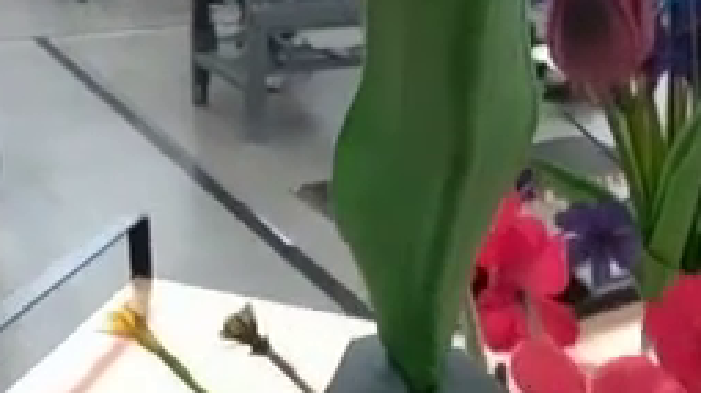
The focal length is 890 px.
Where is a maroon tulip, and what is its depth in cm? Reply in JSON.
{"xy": [592, 28], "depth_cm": 29.5}
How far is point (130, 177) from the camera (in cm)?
325.1
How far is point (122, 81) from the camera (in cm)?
434.7
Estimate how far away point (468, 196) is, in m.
0.094
